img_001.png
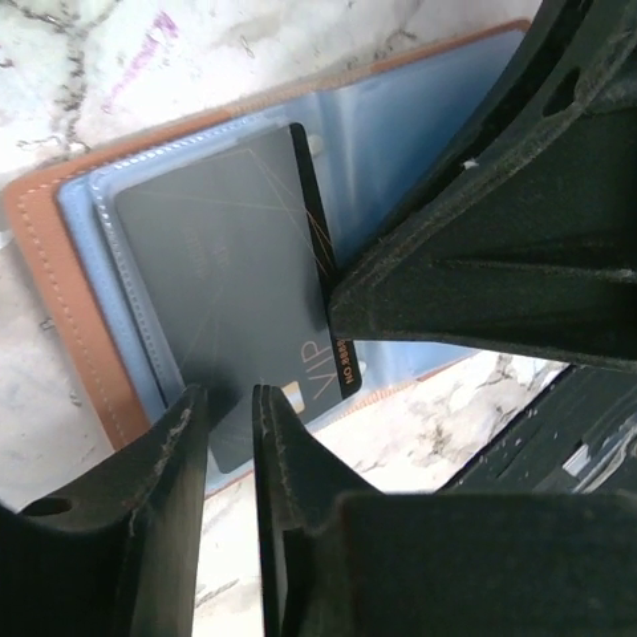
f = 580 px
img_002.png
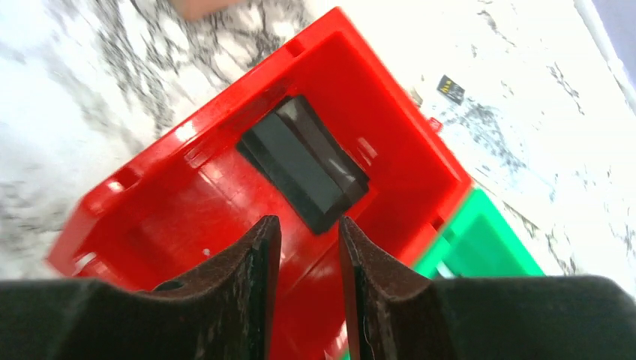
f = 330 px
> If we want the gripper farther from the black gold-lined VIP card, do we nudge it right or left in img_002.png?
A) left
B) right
A) left
